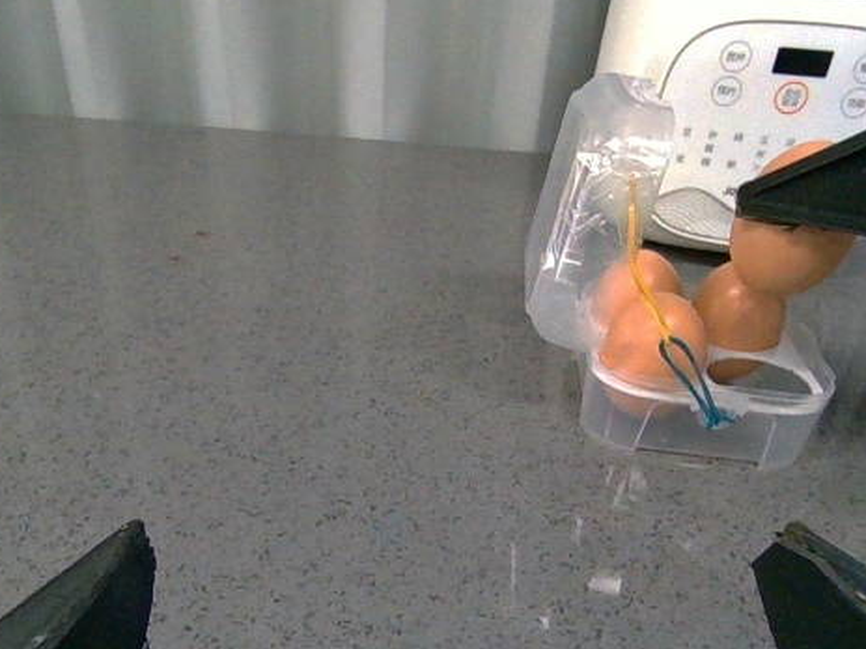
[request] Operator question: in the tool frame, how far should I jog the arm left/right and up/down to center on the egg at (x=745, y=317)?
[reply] right by 15.2 centimeters / down by 6.8 centimeters
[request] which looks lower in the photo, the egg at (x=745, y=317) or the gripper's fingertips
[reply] the gripper's fingertips
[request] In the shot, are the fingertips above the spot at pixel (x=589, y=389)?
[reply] no
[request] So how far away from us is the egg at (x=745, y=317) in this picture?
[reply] approx. 33.5 centimeters
